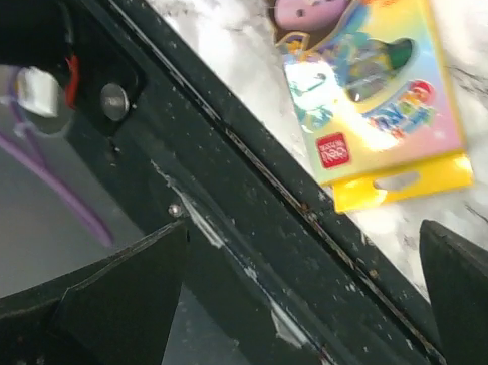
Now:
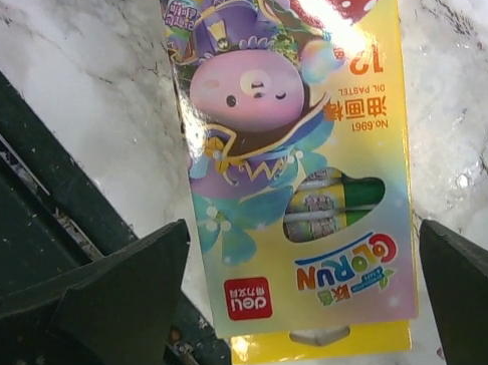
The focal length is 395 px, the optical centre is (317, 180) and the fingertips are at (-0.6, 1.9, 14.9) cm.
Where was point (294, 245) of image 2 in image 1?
[356, 104]
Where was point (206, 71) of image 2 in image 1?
out of view
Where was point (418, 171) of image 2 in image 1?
[452, 32]
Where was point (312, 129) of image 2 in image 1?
[353, 15]
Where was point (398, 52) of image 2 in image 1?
out of view
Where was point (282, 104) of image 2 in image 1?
[331, 4]
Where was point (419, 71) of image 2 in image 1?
out of view
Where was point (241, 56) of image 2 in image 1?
out of view
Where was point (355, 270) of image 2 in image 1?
[403, 113]
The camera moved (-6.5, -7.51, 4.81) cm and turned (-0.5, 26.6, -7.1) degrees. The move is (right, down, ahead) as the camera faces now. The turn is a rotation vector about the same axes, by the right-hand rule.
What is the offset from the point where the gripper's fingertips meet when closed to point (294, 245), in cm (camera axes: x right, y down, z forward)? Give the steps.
In image 1: (356, 104)
Lens distortion: small
Without the rotation = (356, 104) rotated by (0.5, -26.6, 7.1) degrees = (176, 89)
Disparity in y = 89 - 245 = -156 px
Pixels from centre = 89 - 180 = -91 px
Depth = (focal length * move down - pixels from centre * move ahead) / disparity = (395 * (-7.51) - (-91) * 4.81) / (-156) = (-2966.45 - (-437.71)) / (-156) = -2528.74 / (-156) = 16.2 cm
Right of the camera = (x - centre x) * depth / focal length = (294 - 317) * 16.2 / 395 = -0.9 cm
Down from the camera = (y - centre y) * depth / focal length = (245 - 180) * 16.2 / 395 = 2.7 cm
From the fingertips = (right, down, depth) - fingertips = (-0.9, 2.7, 16.2) - (-0.6, 1.9, 14.9) = (-0.3, 0.8, 1.3) cm
Would the fingertips close on that exact spot? maybe
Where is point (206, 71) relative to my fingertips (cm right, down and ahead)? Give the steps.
In image 1: out of view, so can't triangulate
Depth by eye ≈ 15.0 cm
Right of the camera = (x - centre x) * depth / focal length = (206 - 317) * 15.0 / 395 = -4.2 cm
Down from the camera = (y - centre y) * depth / focal length = (71 - 180) * 15.0 / 395 = -4.1 cm
From the fingertips = (right, down, depth) - fingertips = (-4.2, -4.1, 15.0) - (-0.6, 1.9, 14.9) = (-3.6, -6.0, 0.1) cm
Would the fingertips close on that exact spot? no
